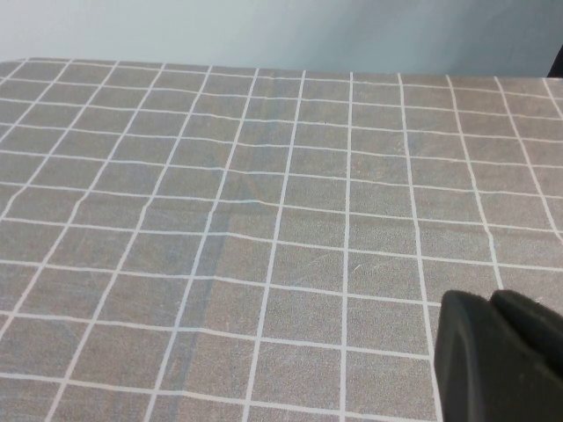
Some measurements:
Query: With point (157, 215) as zero, what's the depth of point (406, 26)? Report lengths in inches.
Result: 9.3 inches
Query: With point (562, 228) as zero, what's the depth of point (157, 71)? Report lengths in inches.
Result: 8.0 inches
Query: Estimate how far point (157, 71) lies from point (406, 26) in the physical scene. Report lengths in inches.
Result: 11.6 inches
Query: Find the real distance, not the image one, between point (446, 210) and point (171, 215). Report lengths in inches.
Result: 8.0 inches
Query: What depth does the camera see point (171, 215) at? Report lengths in inches.
Result: 15.6 inches
Query: What's the 3D distance point (562, 228) to point (317, 261)? Report lengths in inches.
Result: 6.9 inches
